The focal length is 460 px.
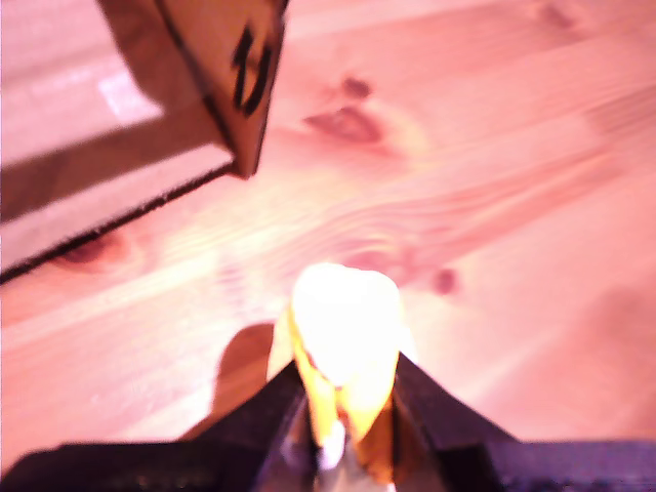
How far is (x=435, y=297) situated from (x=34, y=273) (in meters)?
0.15

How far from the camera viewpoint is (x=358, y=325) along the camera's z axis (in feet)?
0.30

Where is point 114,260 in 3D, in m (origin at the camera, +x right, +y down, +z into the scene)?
(-0.079, 0.004, 0.169)

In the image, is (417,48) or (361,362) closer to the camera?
(361,362)

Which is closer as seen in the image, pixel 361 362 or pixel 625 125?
pixel 361 362

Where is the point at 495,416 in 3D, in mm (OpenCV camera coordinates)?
(65, 66, 185)

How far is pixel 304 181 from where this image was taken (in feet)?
0.68

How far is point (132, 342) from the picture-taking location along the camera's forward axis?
0.16 metres

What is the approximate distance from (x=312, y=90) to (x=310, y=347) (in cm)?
17.1

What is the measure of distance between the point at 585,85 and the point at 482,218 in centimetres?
14.4

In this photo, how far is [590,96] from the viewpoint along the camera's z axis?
292 millimetres

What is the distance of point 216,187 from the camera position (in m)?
0.19

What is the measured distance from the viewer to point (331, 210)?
20.4 centimetres

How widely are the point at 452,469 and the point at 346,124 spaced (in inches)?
7.38

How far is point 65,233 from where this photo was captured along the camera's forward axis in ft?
0.53

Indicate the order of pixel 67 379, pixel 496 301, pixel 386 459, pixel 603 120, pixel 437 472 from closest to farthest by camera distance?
1. pixel 437 472
2. pixel 386 459
3. pixel 67 379
4. pixel 496 301
5. pixel 603 120

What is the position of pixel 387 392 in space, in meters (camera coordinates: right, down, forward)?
(0.012, 0.029, 0.096)

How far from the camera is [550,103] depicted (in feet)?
0.91

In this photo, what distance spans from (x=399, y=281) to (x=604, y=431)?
0.348 feet

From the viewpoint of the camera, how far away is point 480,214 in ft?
0.74

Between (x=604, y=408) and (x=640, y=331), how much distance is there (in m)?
0.05

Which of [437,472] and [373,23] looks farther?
[373,23]

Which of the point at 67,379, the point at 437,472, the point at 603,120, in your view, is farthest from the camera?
the point at 603,120
